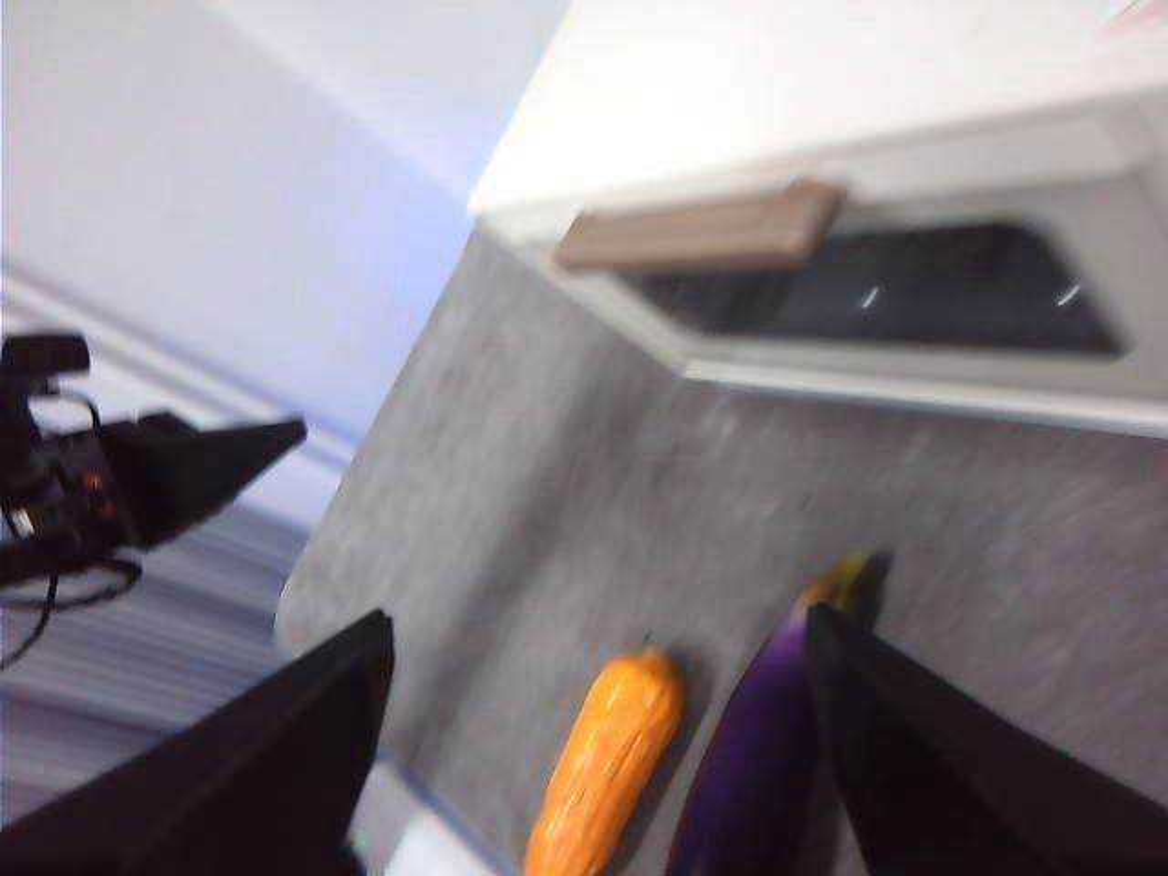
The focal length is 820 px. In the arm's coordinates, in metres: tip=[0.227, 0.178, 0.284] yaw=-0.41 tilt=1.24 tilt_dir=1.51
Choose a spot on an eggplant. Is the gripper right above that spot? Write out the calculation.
Eggplant: pixel (749, 769)
Spot straight below the gripper: below the picture
Gap right in the picture ≈ -0.126 m
Gap up in the picture ≈ 0.066 m
Picture right, in the arm's axes = (cos(yaw), sin(yaw)) = (cos(-0.41), sin(-0.41)) = (0.917, -0.399)
Picture up, in the arm's axes = (-sin(yaw), cos(yaw)) = (0.399, 0.917)
Move = gap right × picture right + gap up × picture up = -0.126 × (0.917, -0.399) + 0.066 × (0.399, 0.917) = (-0.089, 0.111) m
Goal = tip + move = (0.227, 0.178) + (-0.089, 0.111) = (0.138, 0.289) m
Distance to move = √((-0.089)² + 0.111²) = 0.142 m
Lined up (within 0.02 m)? 0.142 ≥ 0.02, so no
